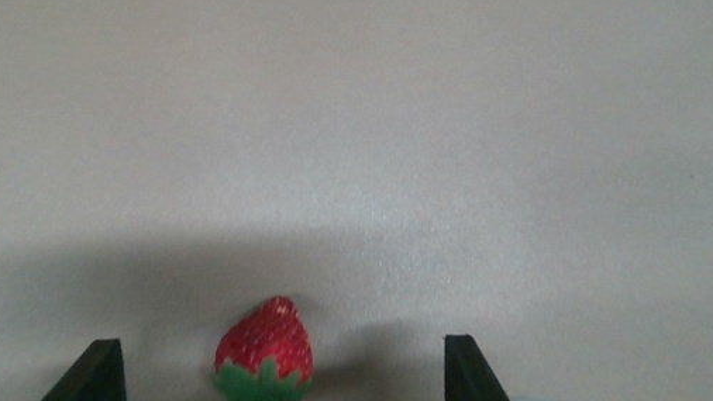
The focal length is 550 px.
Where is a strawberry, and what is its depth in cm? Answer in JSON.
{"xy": [264, 356], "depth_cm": 16.7}
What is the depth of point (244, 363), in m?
0.17
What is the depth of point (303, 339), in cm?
17.6
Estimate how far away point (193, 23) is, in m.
0.20
